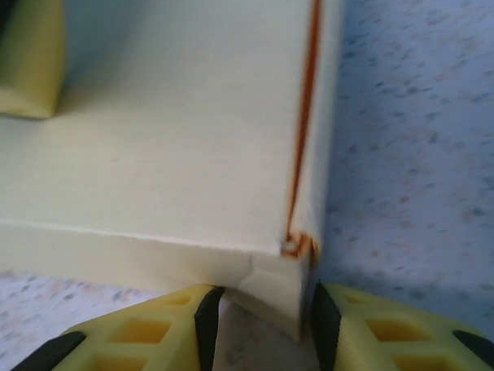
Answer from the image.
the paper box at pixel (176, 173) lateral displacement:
left 0.9 inches
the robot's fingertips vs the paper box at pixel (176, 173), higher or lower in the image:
lower
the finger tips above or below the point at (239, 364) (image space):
above
